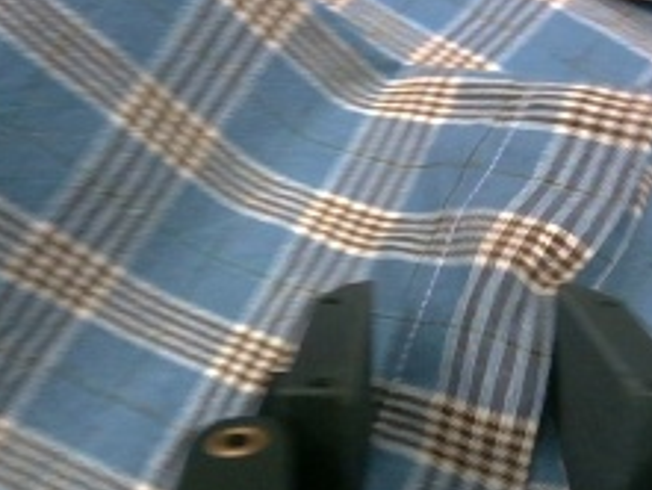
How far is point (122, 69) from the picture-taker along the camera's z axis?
10.9 cm

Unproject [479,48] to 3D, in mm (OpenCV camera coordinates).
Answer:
(35, -44, 145)

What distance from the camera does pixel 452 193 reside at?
0.354 feet

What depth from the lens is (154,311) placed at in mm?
110

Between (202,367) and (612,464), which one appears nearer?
(612,464)

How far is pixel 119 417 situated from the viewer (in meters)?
0.101

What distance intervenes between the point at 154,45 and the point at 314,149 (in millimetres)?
33

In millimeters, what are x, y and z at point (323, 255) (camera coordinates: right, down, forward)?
(0, 2, 110)

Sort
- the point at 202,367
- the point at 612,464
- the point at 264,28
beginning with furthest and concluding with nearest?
the point at 264,28, the point at 202,367, the point at 612,464

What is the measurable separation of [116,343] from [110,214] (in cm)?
2.1

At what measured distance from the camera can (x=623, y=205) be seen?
9.7cm

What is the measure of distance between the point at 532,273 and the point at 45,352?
7.7cm

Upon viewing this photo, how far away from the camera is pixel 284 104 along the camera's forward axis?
13.0 centimetres

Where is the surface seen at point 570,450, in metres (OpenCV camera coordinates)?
(0.033, 0.028, 0.083)

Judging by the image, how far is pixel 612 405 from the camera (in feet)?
0.233

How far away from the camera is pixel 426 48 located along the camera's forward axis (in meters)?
0.144

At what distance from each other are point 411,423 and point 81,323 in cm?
5.7

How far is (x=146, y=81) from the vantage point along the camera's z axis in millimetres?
113

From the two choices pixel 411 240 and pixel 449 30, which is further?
pixel 449 30

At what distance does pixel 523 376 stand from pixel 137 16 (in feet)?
0.272

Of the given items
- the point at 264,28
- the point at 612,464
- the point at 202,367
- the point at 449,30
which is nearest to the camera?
the point at 612,464

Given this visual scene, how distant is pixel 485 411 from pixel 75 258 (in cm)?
6.9

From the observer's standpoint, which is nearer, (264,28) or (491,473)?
(491,473)
